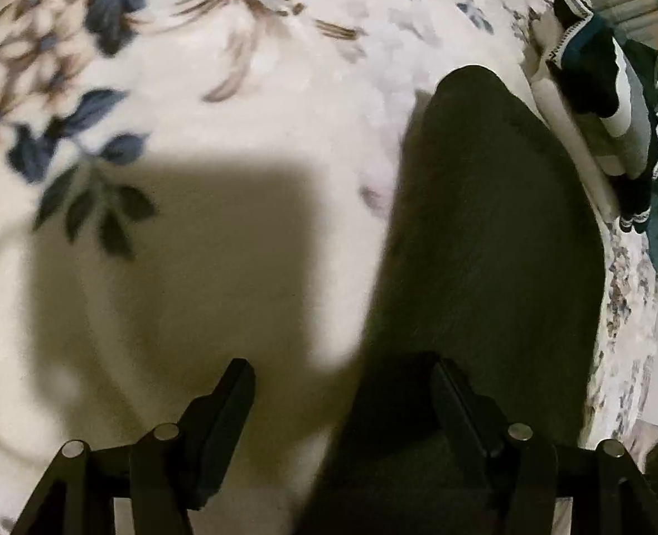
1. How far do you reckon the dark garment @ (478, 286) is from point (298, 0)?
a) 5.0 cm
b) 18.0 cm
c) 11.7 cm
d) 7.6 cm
b
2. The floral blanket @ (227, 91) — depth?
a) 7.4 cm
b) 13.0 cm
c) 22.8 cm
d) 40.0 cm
b
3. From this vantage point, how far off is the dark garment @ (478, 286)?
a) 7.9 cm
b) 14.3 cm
b
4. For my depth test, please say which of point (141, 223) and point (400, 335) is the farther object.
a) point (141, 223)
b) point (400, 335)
b
